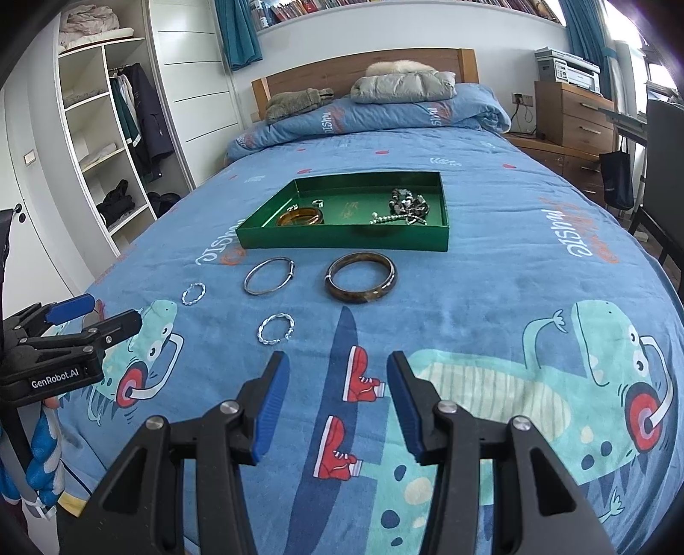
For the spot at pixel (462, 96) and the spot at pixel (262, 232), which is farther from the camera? the spot at pixel (462, 96)
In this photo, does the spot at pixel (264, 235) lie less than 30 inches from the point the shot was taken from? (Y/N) Y
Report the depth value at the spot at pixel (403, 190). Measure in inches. approximately 17.2 inches
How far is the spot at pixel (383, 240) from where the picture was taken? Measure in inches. approximately 12.3 inches
